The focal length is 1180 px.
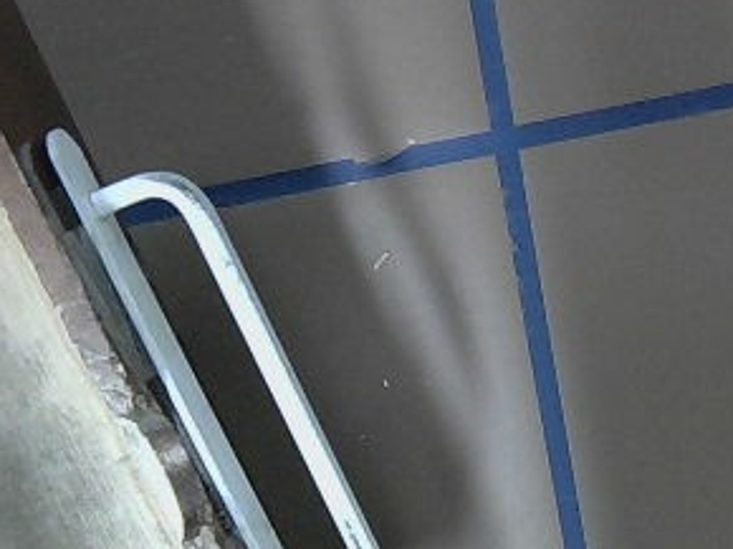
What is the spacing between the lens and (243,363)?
0.517 m

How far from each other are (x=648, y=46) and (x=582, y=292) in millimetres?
103

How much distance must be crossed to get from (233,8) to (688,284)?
219mm

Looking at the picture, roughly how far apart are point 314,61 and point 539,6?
0.094m

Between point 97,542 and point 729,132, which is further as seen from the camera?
point 729,132

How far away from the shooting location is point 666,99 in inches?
19.08

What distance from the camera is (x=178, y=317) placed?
0.516 metres

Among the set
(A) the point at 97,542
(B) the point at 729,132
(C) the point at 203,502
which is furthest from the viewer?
(B) the point at 729,132

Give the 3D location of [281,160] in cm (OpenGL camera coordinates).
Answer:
(-3.5, 4.7, -50.3)

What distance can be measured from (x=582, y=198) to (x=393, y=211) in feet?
0.261

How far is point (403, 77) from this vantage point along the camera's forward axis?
0.493 meters

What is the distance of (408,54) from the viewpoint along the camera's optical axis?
49.2cm

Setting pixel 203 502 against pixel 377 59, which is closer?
pixel 203 502

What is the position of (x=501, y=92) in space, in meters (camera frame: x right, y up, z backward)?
(0.056, 0.074, -0.490)

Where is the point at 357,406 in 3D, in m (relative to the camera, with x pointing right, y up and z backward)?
(-0.004, -0.057, -0.515)

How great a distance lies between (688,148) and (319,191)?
0.505 ft

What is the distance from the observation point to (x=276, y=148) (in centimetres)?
50.2

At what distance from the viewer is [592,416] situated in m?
0.507

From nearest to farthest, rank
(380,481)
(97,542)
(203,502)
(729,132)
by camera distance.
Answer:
(203,502)
(97,542)
(729,132)
(380,481)

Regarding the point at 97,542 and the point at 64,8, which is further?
the point at 64,8

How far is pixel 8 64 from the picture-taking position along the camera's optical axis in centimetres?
35.6

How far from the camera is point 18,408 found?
39.7 centimetres

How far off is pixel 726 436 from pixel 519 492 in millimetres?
94
